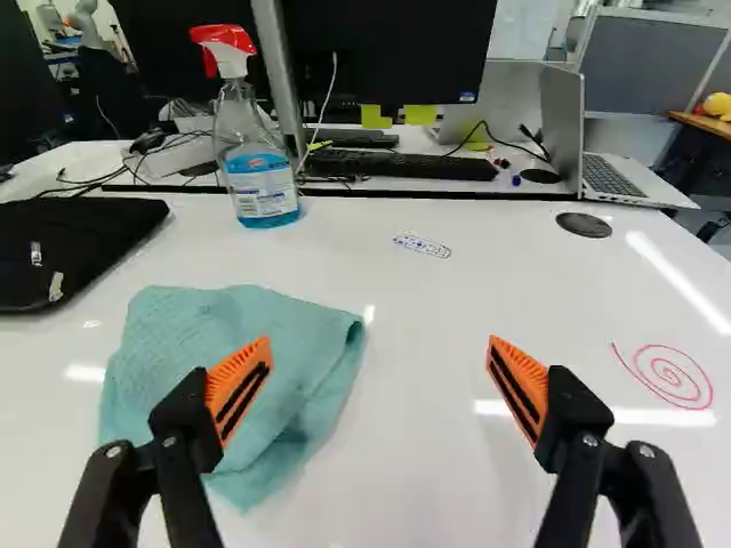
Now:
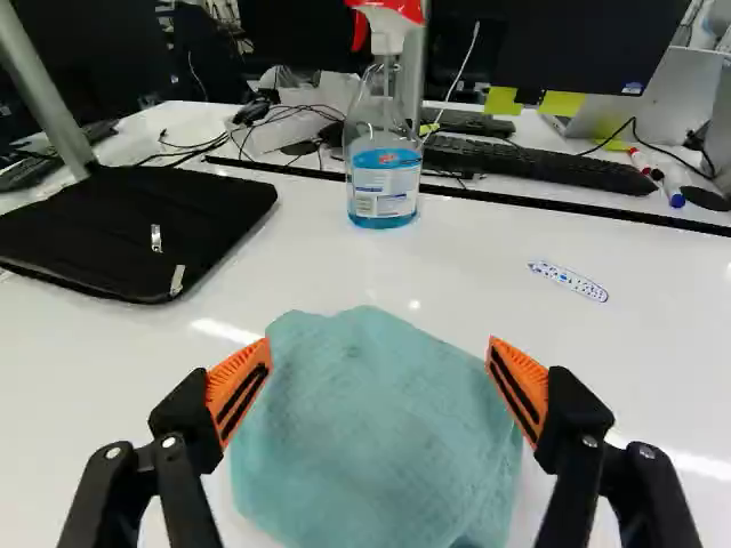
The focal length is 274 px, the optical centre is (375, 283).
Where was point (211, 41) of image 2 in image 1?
[122, 84]
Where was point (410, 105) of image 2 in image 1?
[287, 123]
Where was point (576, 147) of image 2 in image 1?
[447, 150]
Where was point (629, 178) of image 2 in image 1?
[479, 167]
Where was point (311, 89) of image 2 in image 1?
[207, 117]
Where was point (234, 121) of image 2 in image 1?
[130, 151]
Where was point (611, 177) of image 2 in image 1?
[465, 168]
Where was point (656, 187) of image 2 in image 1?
[497, 172]
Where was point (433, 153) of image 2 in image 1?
[320, 163]
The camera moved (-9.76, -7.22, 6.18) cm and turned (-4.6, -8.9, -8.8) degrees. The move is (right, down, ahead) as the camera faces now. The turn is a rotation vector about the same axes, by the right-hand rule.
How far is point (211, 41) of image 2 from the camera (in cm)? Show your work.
In image 1: (122, 84)
Lens distortion: too large to triangulate
Estimated depth ≈ 254.2 cm
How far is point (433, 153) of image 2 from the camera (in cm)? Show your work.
In image 1: (320, 163)
Lens distortion: small
With the camera's turn undone = (320, 163) rotated by (4.6, 8.9, 8.8) degrees = (383, 134)
Shift in x = 383 − 433 = -50 px
Pixels from centre = 383 − 375 = 8 px
Depth = (focal length × move right − pixels from centre × move ahead) ÷ shift = (274 × (-9.76) − 8 × 6.18) ÷ (-50) = (-2674.24 − 49.44) ÷ (-50) = -2723.68 ÷ (-50) = 54.5 cm
